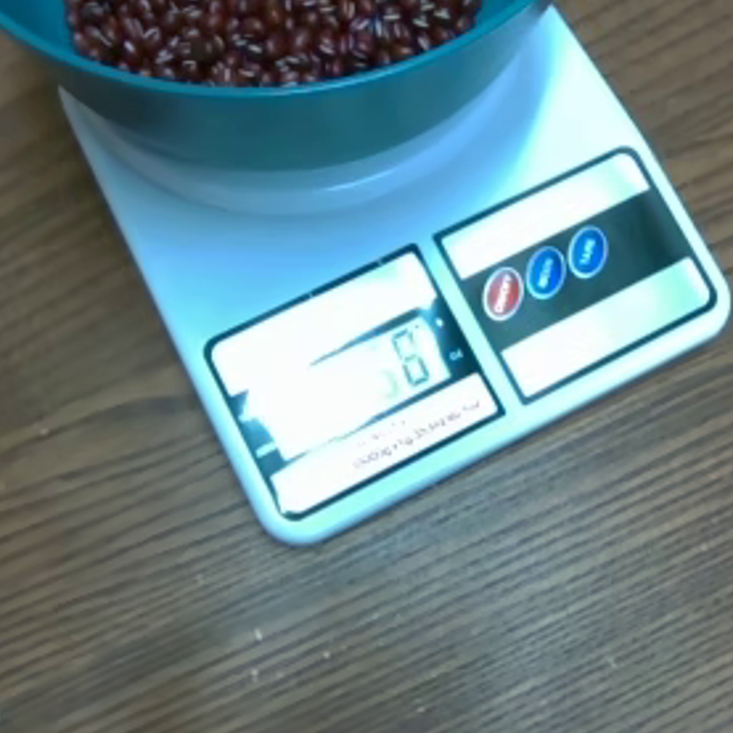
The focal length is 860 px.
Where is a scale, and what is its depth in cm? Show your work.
Location: (424, 292)
Edges: (168, 329), (620, 103)
Size in pixels = √((620 - 168)² + (329 - 103)²) = 505 px
Real size ≈ 15.2 cm
Distance from the camera = focal length · real size / size in pixels = 860 · 15.2 / 505 = 25.9 cm
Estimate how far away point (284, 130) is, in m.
0.189
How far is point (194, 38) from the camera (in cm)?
23.2
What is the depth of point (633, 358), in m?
0.248
